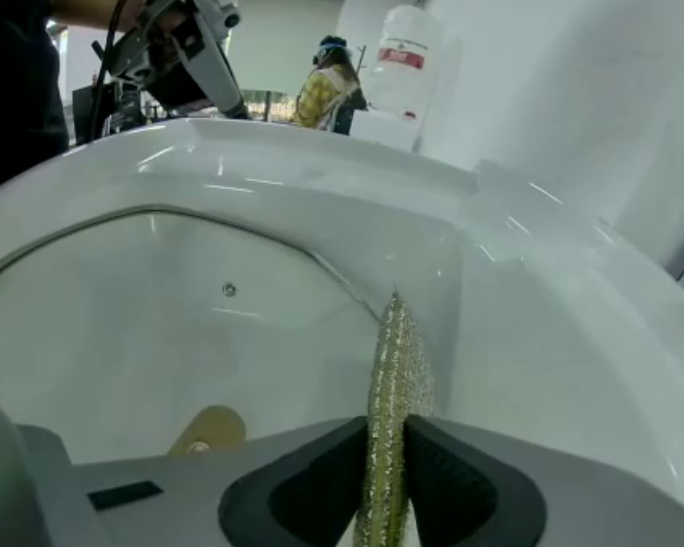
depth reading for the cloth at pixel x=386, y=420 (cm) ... 9.1
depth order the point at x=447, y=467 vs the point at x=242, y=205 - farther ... point at x=242, y=205
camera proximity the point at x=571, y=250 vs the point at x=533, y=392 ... point at x=533, y=392
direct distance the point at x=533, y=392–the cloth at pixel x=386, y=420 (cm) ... 9.6
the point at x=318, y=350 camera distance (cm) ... 19.2
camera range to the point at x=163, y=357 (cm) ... 16.9
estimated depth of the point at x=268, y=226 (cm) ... 20.8
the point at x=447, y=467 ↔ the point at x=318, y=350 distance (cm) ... 14.2
